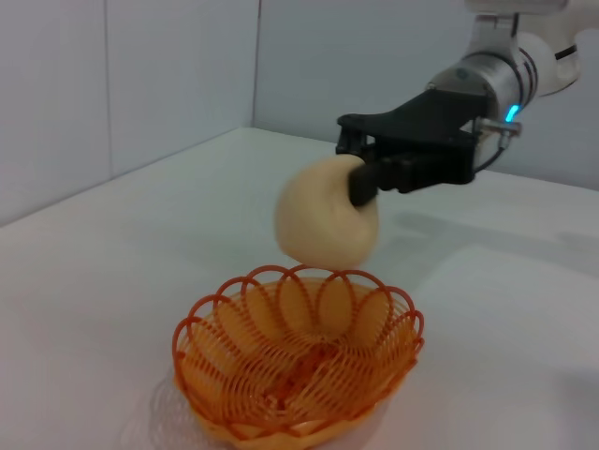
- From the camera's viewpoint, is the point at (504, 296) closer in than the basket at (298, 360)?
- No.
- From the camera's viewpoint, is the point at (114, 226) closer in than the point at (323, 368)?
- No.
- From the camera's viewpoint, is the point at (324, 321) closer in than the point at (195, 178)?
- Yes.
